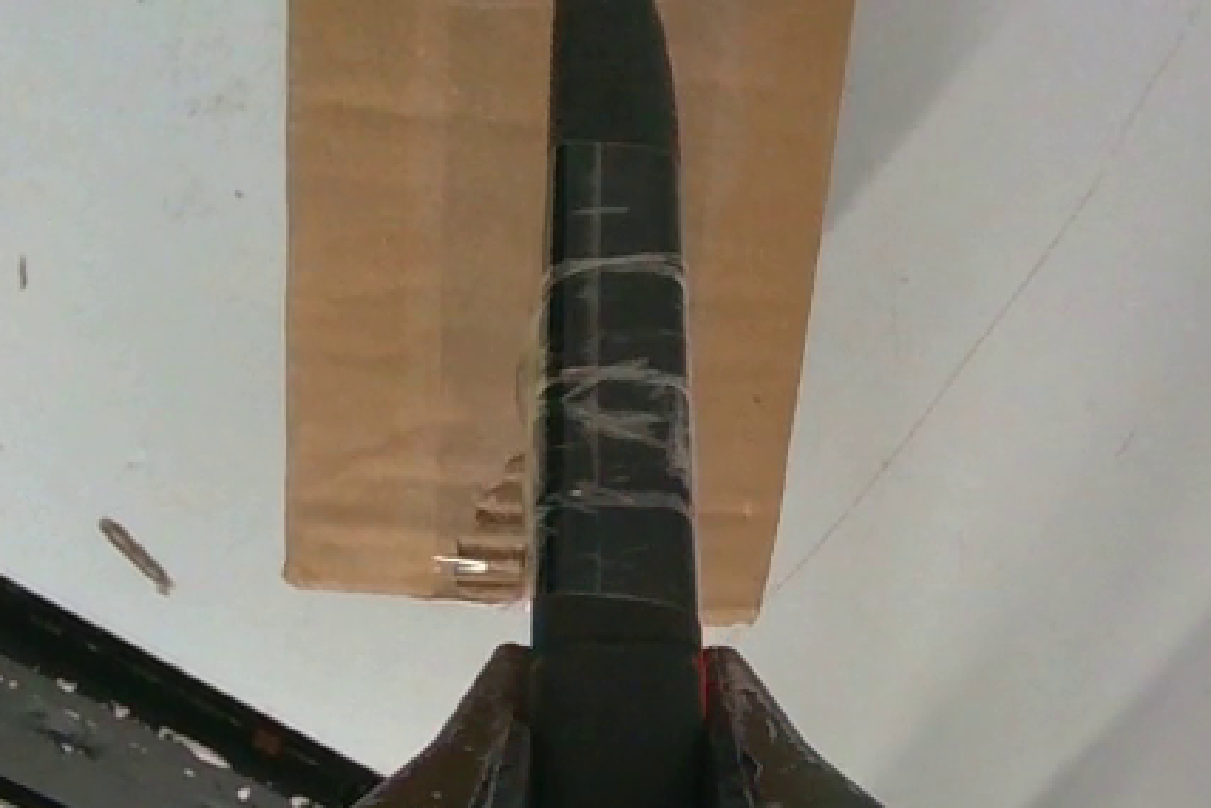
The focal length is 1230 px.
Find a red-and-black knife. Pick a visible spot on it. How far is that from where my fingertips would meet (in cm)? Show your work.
Where the fingertips would meet: at (622, 671), depth ≈ 14.9 cm
Red-and-black knife: at (614, 352), depth ≈ 13.6 cm
Ahead = object depth - fingertip depth = 13.6 - 14.9 = -1.3 cm
Right of the fingertips ≈ -0.1 cm
Down from the fingertips ≈ -3.7 cm
Total distance = √(ahead² + right² + down²) = √((-1.3)² + (-0.1)² + (-3.7)²) = 3.9 cm
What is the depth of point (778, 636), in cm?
40.9
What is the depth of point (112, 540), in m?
0.353
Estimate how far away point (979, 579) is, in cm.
41.5
